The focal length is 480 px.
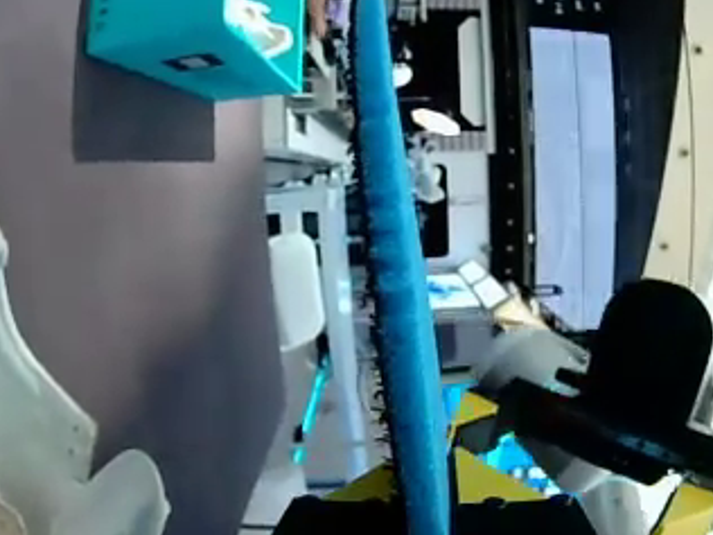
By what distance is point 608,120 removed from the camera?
20.482 ft

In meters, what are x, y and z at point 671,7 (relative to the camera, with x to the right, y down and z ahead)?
(4.051, -3.566, 4.670)

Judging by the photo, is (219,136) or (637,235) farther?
(637,235)

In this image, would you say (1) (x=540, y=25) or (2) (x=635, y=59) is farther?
(1) (x=540, y=25)

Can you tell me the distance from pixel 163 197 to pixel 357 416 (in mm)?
1942

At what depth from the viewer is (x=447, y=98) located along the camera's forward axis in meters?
6.77

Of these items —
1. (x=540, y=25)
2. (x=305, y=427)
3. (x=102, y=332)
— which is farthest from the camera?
(x=540, y=25)

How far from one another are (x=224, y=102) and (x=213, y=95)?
0.10 metres

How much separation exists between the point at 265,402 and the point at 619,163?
709.6 cm

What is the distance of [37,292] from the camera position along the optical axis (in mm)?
304

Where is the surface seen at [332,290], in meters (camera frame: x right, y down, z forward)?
(-0.104, 0.098, 2.084)

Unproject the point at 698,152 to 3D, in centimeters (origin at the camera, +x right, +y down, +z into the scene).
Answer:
(431.6, -152.0, 484.7)

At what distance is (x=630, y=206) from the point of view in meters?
6.21

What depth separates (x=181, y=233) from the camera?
0.59m

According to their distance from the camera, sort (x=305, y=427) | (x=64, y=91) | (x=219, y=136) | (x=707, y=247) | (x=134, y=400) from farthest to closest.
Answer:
1. (x=707, y=247)
2. (x=305, y=427)
3. (x=219, y=136)
4. (x=134, y=400)
5. (x=64, y=91)

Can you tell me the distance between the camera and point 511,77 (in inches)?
254.28

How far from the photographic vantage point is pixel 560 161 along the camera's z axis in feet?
21.42

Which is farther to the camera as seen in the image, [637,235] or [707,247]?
[637,235]

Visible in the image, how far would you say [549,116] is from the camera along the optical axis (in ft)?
21.01

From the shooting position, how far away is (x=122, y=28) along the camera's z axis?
33.9cm

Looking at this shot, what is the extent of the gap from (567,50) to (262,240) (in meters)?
6.87

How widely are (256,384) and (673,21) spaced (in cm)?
673.4

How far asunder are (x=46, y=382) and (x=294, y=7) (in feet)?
2.15
